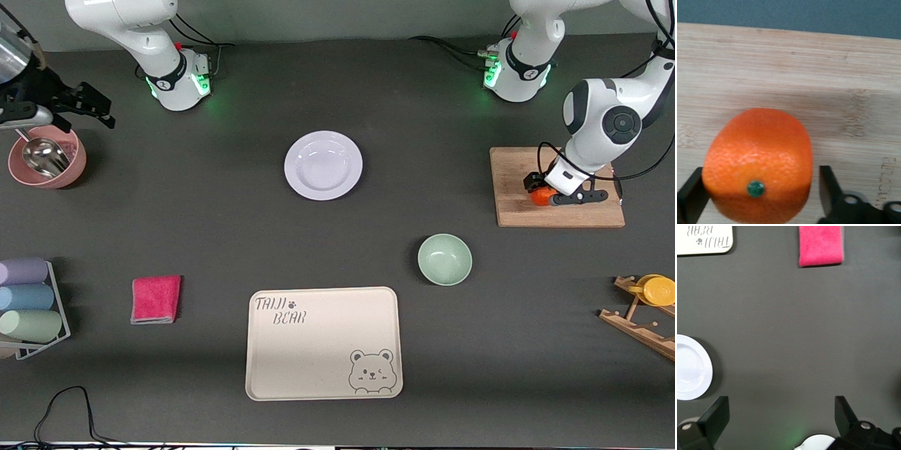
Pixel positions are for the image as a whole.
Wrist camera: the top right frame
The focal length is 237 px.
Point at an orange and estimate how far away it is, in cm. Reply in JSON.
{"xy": [760, 154], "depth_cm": 12.0}
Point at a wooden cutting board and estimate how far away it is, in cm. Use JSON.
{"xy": [766, 70], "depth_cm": 16.4}
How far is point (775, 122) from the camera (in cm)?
13.5
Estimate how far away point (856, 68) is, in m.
0.160
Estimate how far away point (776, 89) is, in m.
0.166
